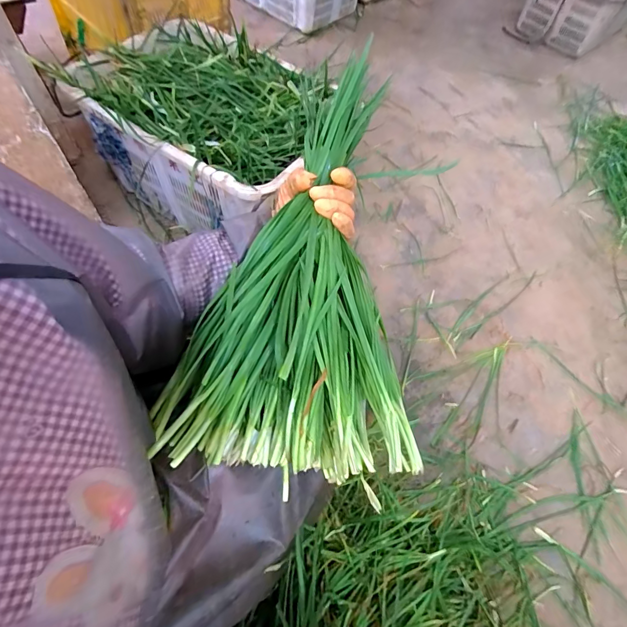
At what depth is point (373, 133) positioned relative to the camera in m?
1.50

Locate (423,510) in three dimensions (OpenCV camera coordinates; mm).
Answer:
(242, 434, 823)

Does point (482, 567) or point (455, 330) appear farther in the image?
point (455, 330)

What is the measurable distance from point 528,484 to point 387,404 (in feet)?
2.60

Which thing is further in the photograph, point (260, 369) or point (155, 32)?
point (155, 32)

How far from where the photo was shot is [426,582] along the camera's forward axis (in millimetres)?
655

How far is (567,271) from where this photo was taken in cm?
127.3

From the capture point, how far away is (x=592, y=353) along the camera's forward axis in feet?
3.65

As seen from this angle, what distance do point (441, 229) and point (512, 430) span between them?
0.68 meters

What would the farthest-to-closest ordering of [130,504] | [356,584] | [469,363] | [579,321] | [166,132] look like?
[579,321], [469,363], [166,132], [356,584], [130,504]

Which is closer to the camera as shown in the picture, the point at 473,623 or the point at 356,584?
the point at 356,584

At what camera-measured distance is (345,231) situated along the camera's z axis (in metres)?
0.43

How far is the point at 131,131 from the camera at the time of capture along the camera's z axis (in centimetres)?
83.5

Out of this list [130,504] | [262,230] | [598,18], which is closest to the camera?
[130,504]

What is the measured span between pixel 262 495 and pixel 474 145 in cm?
151.8

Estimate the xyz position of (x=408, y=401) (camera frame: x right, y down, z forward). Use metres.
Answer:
(0.250, 0.230, 0.979)

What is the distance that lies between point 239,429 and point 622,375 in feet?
3.96

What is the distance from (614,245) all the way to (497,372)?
768mm

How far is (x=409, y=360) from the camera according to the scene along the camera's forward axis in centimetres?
103.9

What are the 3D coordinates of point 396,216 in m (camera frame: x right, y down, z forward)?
(0.288, -0.337, 1.293)

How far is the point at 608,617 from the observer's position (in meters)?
0.80

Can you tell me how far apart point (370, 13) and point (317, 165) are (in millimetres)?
2318

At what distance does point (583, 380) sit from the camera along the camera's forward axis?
3.477 feet
